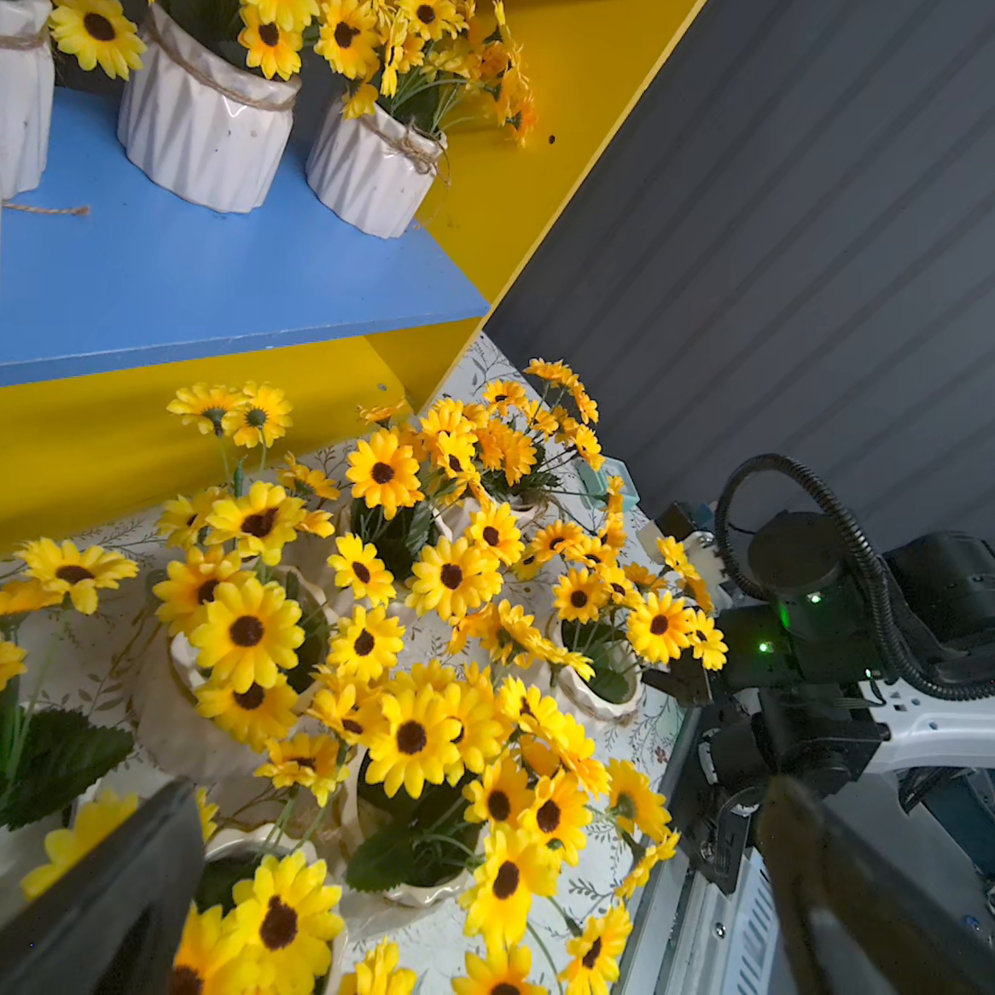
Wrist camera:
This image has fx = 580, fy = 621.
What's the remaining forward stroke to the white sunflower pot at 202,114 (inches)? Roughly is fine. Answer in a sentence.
For the fingertips to be even with the white sunflower pot at 202,114, the arm must advance 12 in.

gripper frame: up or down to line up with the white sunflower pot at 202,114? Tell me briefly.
Go up.

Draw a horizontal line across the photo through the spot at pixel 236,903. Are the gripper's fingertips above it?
Yes.

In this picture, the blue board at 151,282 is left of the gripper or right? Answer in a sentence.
The side of the gripper that the blue board at 151,282 is on is the left.

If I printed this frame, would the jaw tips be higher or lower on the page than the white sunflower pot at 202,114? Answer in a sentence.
In the frame, the jaw tips appear lower than the white sunflower pot at 202,114.

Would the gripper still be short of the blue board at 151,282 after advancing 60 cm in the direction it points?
No.

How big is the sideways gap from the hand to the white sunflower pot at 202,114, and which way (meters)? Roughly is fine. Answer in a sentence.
Centering the tool tip on the white sunflower pot at 202,114 calls for a sideways translation of 0.16 m left.

